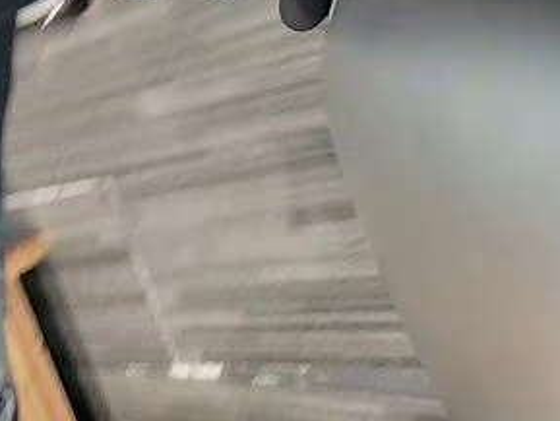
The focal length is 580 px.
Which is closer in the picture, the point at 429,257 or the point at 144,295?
the point at 429,257

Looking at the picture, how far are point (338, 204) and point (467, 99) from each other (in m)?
0.627

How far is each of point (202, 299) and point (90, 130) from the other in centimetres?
29.5

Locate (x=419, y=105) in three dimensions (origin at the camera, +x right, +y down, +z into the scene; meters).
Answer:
(0.021, -0.017, 0.094)

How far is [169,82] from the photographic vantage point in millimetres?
740

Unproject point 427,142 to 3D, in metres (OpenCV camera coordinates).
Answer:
(0.022, -0.011, 0.094)

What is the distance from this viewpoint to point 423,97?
94 mm

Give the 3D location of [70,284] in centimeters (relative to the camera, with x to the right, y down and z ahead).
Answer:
(-34.5, 12.3, 95.0)

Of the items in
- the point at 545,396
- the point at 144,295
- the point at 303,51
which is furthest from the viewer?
the point at 144,295

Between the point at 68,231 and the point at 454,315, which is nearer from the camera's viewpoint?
the point at 454,315

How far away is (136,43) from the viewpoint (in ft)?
2.428

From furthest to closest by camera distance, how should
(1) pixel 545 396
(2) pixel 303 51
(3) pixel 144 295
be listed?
(3) pixel 144 295 > (2) pixel 303 51 > (1) pixel 545 396

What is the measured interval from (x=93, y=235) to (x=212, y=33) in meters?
0.386

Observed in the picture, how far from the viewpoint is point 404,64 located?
97mm

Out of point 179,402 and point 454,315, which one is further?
point 179,402

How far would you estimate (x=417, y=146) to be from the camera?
3.78 inches

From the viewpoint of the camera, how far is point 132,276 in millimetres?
888

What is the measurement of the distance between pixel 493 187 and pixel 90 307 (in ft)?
3.090

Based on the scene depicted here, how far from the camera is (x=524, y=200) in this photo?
83mm

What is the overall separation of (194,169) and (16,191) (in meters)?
0.361

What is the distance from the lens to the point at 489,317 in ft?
0.299

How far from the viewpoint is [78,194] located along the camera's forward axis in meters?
0.877

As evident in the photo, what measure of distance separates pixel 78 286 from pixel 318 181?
47.0cm
